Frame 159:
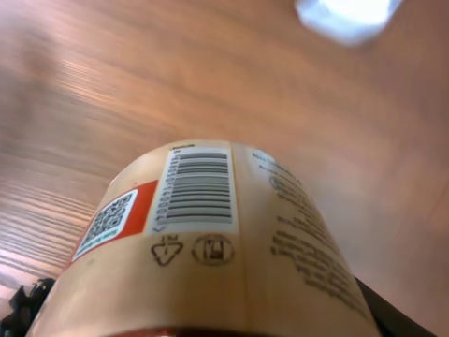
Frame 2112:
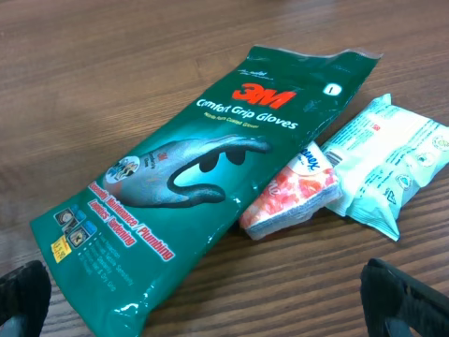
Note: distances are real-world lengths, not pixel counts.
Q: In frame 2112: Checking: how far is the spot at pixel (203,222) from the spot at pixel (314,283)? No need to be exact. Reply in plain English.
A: 3 inches or so.
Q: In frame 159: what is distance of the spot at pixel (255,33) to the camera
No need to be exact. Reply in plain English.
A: I'd estimate 15 inches.
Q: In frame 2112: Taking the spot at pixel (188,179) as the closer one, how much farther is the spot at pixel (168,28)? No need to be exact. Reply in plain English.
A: The spot at pixel (168,28) is farther by 8 inches.
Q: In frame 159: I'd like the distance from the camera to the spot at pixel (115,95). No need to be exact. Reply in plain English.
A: Roughly 14 inches.
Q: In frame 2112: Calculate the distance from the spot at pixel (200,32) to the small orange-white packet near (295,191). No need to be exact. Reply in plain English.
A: I get 11 inches.
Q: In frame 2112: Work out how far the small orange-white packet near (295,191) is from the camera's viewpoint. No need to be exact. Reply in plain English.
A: The depth is 8 inches.
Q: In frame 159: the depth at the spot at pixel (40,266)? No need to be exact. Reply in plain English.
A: About 15 inches.
